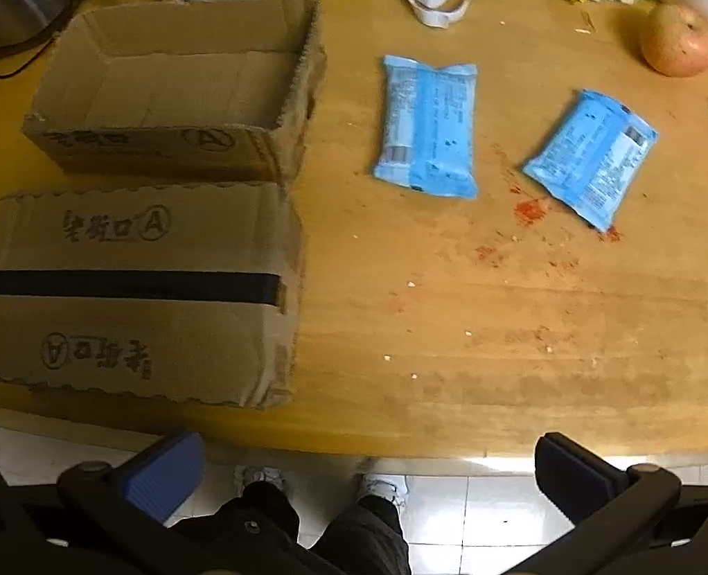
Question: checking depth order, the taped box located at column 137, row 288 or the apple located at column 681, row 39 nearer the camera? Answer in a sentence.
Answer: Of the taped box located at column 137, row 288 and the apple located at column 681, row 39, nearest the camera position is the taped box.

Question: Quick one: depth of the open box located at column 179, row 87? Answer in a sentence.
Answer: The distance from the camera to the open box located at column 179, row 87 is 41.1 centimeters.

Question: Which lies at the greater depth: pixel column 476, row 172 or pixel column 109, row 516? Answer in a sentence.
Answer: Out of pixel column 476, row 172 and pixel column 109, row 516, the one further from the camera is pixel column 476, row 172.

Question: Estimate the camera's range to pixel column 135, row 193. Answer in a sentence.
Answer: Judging by eye, pixel column 135, row 193 is 29.6 centimeters from the camera.

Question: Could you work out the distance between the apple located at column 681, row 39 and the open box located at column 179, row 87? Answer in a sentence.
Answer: The vector from the apple located at column 681, row 39 to the open box located at column 179, row 87 has a length of 44.0 centimeters.

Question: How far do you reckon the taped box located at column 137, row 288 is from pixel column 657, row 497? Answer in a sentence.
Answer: Taking depth into account, the taped box located at column 137, row 288 and pixel column 657, row 497 are 27.7 centimeters apart.

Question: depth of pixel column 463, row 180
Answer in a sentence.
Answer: The depth of pixel column 463, row 180 is 36.2 centimeters.

